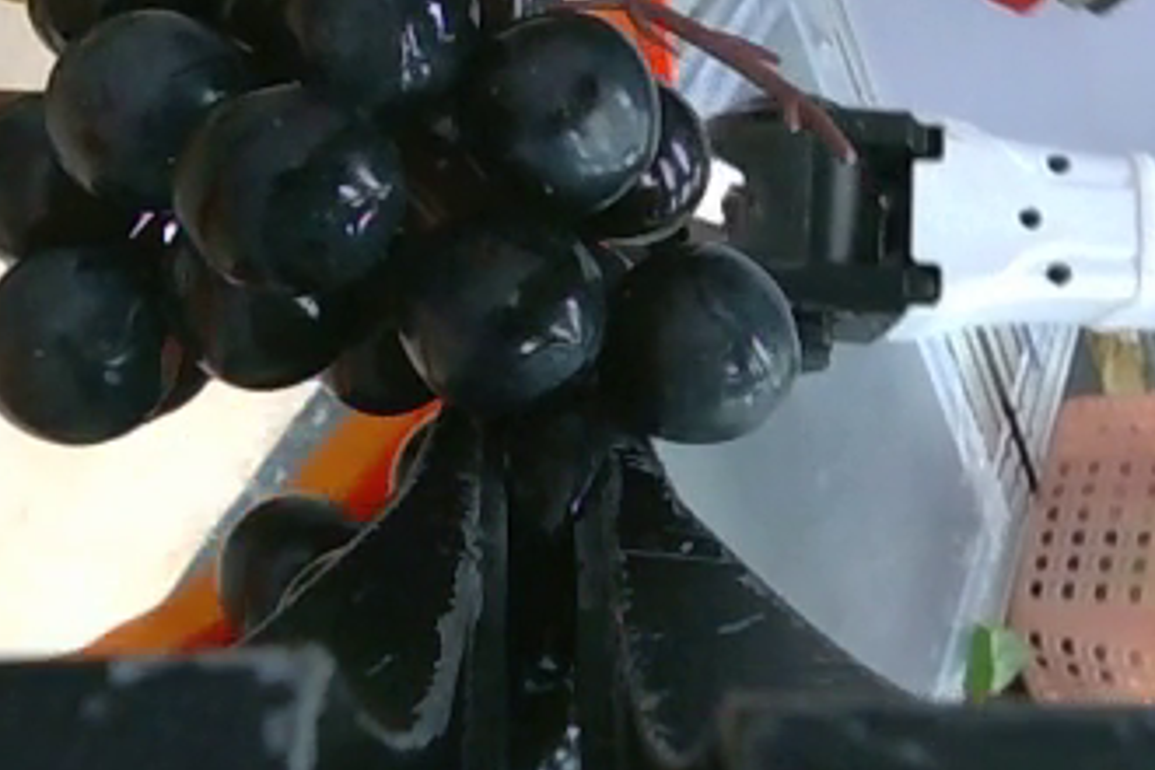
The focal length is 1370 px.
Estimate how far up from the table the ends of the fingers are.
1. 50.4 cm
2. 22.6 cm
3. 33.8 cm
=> 2
